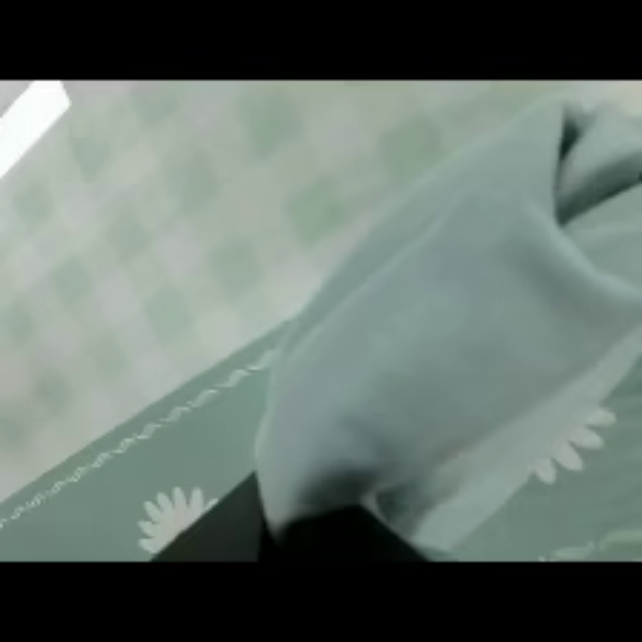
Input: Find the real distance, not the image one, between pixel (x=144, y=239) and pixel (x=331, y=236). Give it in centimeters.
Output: around 17.1 cm
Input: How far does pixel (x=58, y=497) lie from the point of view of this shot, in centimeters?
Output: around 66.6 cm
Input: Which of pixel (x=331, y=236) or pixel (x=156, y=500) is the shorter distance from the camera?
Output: pixel (x=331, y=236)
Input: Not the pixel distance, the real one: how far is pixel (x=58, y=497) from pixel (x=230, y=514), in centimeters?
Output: around 56.2 cm
